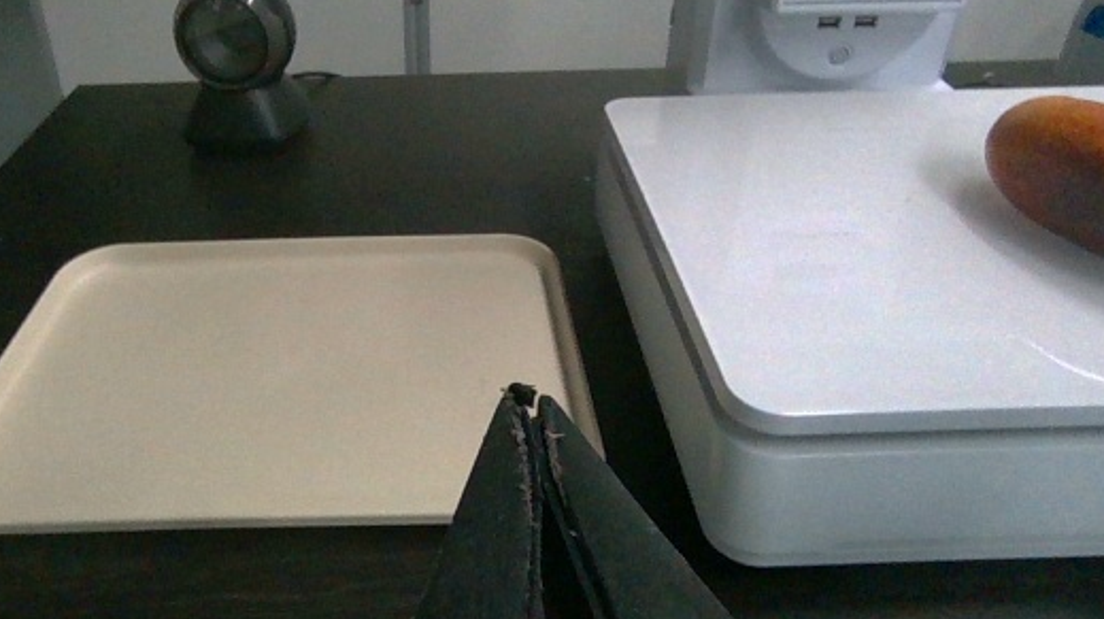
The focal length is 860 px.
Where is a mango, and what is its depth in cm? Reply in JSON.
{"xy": [1054, 169], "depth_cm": 36.5}
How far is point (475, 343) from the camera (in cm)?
46.1
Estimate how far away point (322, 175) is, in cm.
64.5
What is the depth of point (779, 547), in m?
0.314
